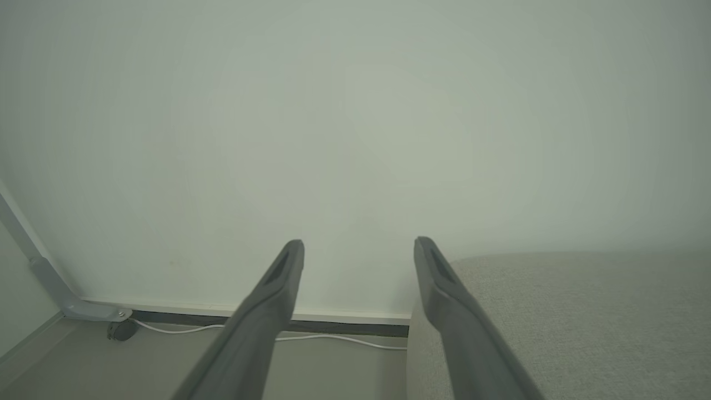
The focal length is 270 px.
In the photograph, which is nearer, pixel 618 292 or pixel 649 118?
pixel 618 292

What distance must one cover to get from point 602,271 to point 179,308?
90.4cm

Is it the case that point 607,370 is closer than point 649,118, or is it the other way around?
point 607,370

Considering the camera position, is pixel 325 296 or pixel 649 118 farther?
pixel 325 296

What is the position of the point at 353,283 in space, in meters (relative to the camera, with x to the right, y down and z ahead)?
(-0.002, 0.145, 0.635)

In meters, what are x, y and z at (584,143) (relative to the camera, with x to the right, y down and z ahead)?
(0.373, -0.125, 0.426)

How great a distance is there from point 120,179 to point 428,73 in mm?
640

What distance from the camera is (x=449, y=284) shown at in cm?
8.5

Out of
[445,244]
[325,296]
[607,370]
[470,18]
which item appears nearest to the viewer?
[607,370]

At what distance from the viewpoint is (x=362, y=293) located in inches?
25.44

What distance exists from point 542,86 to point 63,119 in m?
0.863

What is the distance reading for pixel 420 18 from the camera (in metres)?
0.373

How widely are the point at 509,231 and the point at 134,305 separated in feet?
3.205

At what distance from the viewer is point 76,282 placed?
29.78 inches

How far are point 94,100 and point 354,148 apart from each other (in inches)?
19.35

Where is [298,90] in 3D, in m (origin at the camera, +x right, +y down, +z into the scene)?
(-0.089, -0.212, 0.441)

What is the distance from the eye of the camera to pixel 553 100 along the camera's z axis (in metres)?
0.402

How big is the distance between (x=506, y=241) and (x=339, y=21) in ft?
1.581

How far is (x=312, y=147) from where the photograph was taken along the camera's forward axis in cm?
48.5

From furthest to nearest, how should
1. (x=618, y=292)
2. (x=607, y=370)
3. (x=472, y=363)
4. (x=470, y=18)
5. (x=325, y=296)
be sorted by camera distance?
1. (x=325, y=296)
2. (x=470, y=18)
3. (x=618, y=292)
4. (x=607, y=370)
5. (x=472, y=363)

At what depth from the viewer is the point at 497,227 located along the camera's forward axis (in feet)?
1.710

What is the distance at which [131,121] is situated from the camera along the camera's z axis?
0.499m

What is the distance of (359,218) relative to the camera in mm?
546
